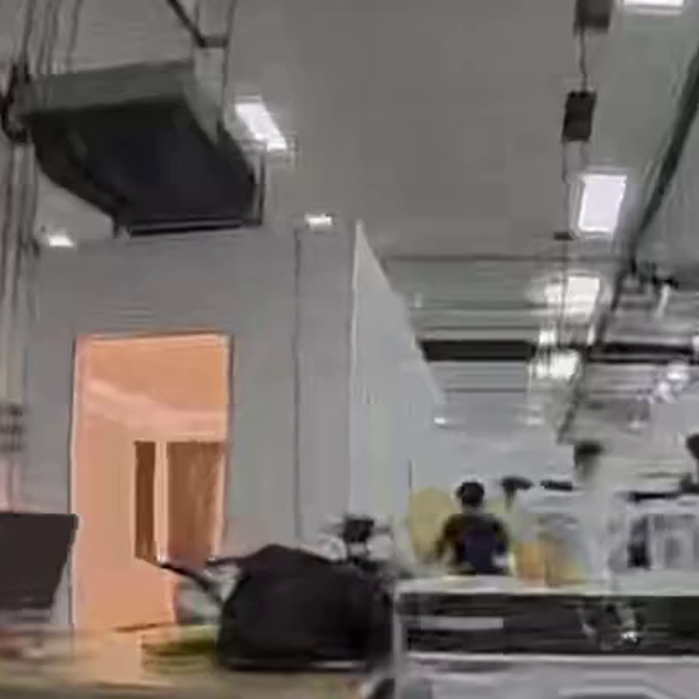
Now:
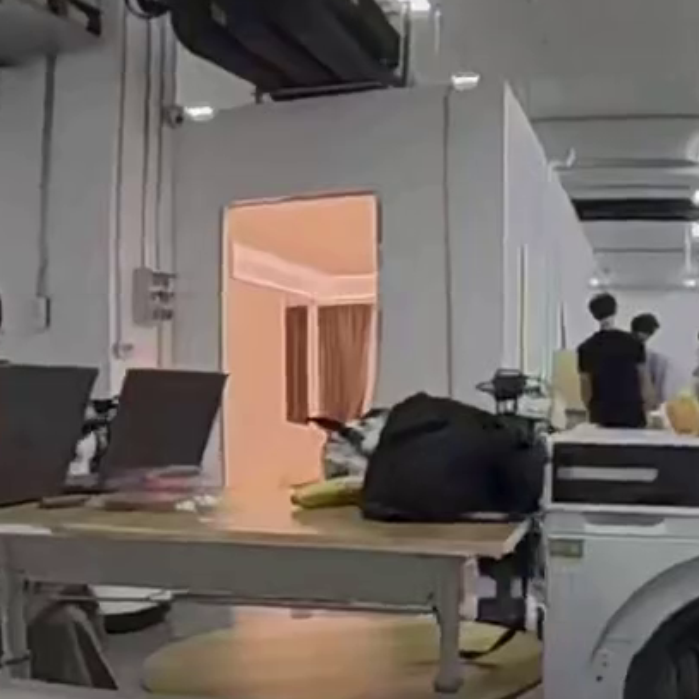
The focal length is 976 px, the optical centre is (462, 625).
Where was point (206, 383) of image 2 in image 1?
[60, 525]
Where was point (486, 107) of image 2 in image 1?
[338, 248]
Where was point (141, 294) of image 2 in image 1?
out of view
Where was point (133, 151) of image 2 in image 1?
out of view
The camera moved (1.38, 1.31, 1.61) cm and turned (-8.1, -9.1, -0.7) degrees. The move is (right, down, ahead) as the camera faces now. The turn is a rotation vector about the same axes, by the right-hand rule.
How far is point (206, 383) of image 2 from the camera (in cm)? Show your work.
Same point in image 1: (60, 525)
Lens distortion: too large to triangulate
Estimated depth ≈ 169.6 cm
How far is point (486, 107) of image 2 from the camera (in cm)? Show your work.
Same point in image 1: (338, 248)
Lens distortion: too large to triangulate
Estimated depth ≈ 567.9 cm
